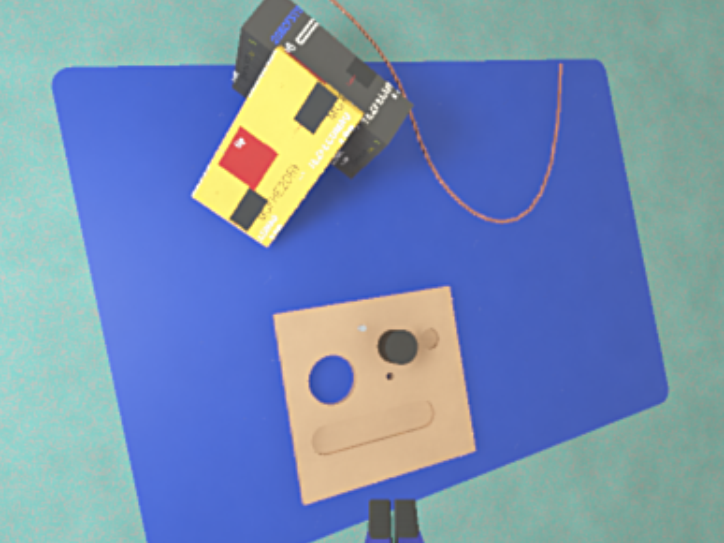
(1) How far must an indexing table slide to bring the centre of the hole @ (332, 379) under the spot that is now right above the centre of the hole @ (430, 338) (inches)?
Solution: 4 in
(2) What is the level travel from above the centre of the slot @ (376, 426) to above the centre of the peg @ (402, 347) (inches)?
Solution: 3 in
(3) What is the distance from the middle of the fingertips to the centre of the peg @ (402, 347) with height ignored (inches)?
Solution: 5 in
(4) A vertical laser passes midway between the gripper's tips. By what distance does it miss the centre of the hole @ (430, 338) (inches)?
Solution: 6 in
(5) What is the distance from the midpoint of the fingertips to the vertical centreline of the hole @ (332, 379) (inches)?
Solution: 2 in
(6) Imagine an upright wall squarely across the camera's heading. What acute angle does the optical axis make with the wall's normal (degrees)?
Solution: 70°
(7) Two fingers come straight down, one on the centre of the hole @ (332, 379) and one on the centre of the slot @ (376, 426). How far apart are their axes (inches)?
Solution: 2 in
